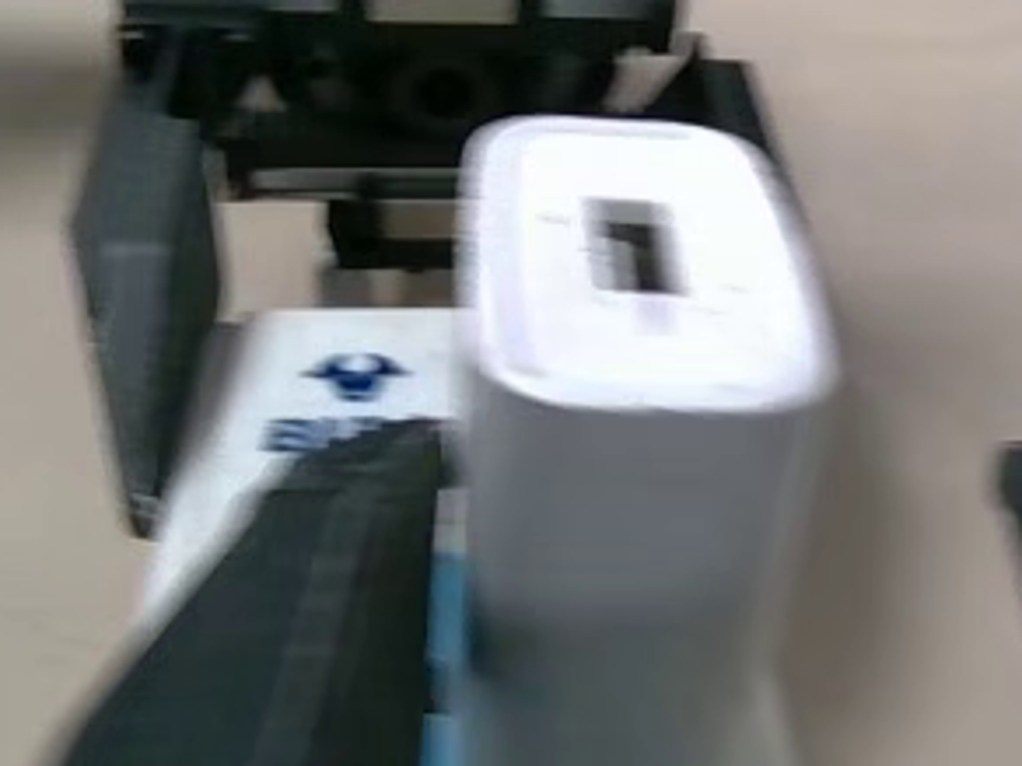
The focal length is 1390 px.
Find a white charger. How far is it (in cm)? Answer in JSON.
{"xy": [642, 334], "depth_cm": 10.1}
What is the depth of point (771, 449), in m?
0.097
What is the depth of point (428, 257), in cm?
20.8
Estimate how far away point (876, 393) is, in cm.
22.8
